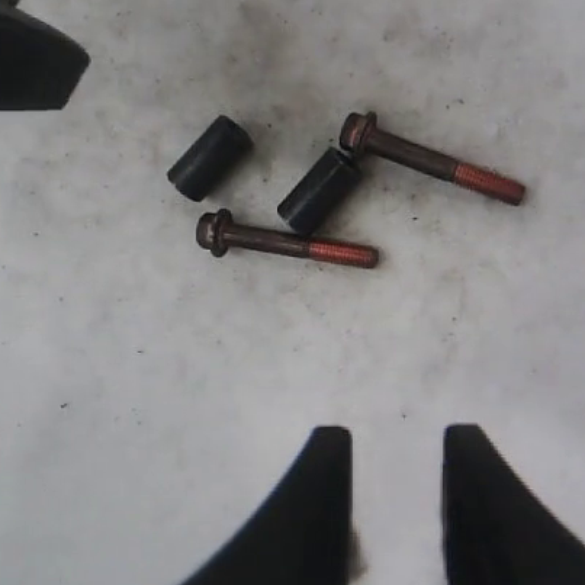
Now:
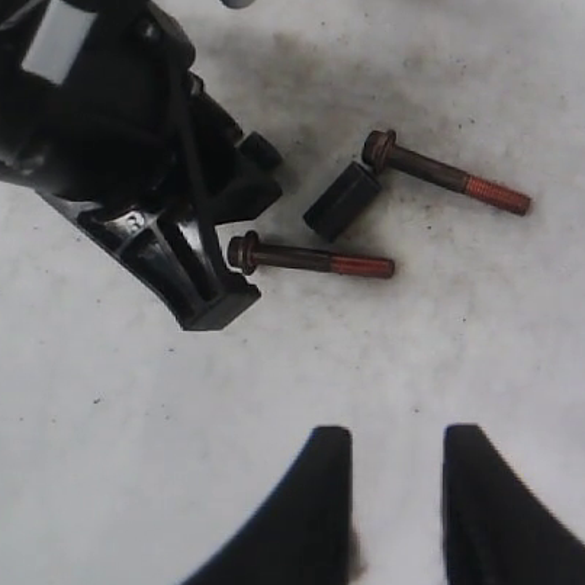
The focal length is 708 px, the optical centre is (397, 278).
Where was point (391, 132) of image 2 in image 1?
[371, 115]
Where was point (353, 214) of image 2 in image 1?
[332, 205]
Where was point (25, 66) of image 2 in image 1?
moved
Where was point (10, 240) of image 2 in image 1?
out of view
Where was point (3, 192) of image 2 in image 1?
out of view
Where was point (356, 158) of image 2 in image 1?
[333, 143]
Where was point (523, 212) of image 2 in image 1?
[517, 202]
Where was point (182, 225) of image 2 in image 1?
moved
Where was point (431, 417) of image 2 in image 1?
[422, 418]
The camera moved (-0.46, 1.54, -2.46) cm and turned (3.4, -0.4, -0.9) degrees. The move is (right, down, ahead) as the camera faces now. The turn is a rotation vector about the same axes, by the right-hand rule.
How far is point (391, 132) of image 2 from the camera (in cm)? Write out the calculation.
Match in image 1: (371, 115)
Lens distortion: small
Corrected for the turn = (371, 115) rotated by (-3.4, 0.4, 0.9) degrees = (378, 158)
Parallax in y = 158 − 132 = 26 px
Pixels from centre = 158 − 278 = -120 px
Depth = (focal length × move down − pixels from centre × move ahead) ÷ parallax = (708 × 1.54 − (-120) × (-2.46)) ÷ 26 = (1090.32 − 295.2) ÷ 26 = 795.12 ÷ 26 = 30.6 cm
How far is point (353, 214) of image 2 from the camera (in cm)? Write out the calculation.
Match in image 1: (332, 205)
Lens distortion: small
Corrected for the turn = (332, 205) rotated by (-3.4, 0.4, 0.9) degrees = (338, 246)
Parallax in y = 246 − 214 = 32 px
Pixels from centre = 246 − 278 = -32 px
Depth = (focal length × move down − pixels from centre × move ahead) ÷ parallax = (708 × 1.54 − (-32) × (-2.46)) ÷ 32 = (1090.32 − 78.72) ÷ 32 = 1011.6 ÷ 32 = 31.6 cm
